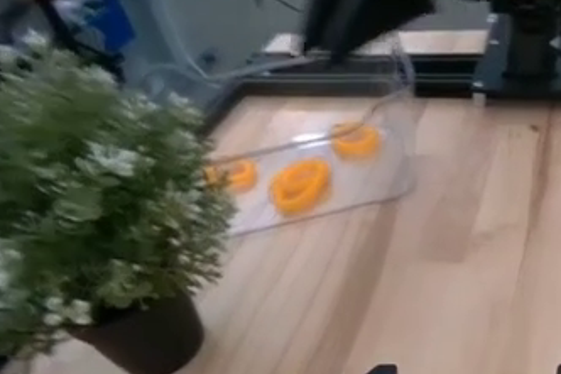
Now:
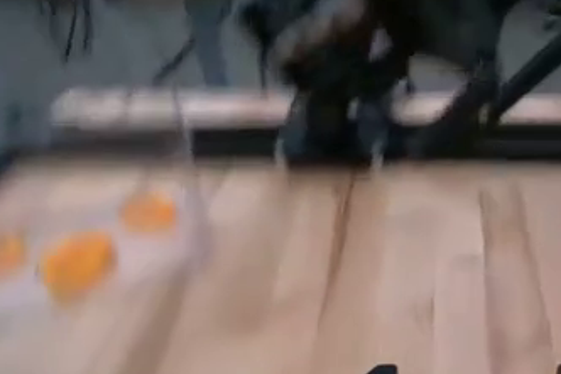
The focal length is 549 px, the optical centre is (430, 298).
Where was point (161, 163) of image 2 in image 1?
[366, 94]
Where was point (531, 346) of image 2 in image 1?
out of view
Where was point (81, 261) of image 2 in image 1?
[304, 186]
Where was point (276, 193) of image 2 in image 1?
[475, 128]
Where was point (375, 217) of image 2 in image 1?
out of view
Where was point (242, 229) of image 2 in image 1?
[444, 162]
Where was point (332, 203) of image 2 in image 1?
[531, 140]
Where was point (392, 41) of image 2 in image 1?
moved
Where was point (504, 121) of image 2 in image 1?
out of view
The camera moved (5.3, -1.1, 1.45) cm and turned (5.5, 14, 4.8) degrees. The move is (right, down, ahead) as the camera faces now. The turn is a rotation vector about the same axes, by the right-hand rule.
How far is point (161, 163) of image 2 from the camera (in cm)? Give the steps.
Same point in image 1: (366, 94)
Lens distortion: small
With the camera's turn undone = (366, 94) rotated by (-5.5, -14, -4.8) degrees = (212, 153)
Disparity in x = 212 − 161 = 51 px
Pixels from centre = 212 − 430 = -218 px
Depth = (focal length × move right − pixels from centre × move ahead) / disparity = (549 × 5.3 − (-218) × 1.45) / 51 = (2909.7 − (-316.1)) / 51 = 3225.8 / 51 = 63.3 cm
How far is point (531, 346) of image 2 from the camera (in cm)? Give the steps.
Same point in image 1: out of view, so can't triangulate
Depth ≈ 42.3 cm
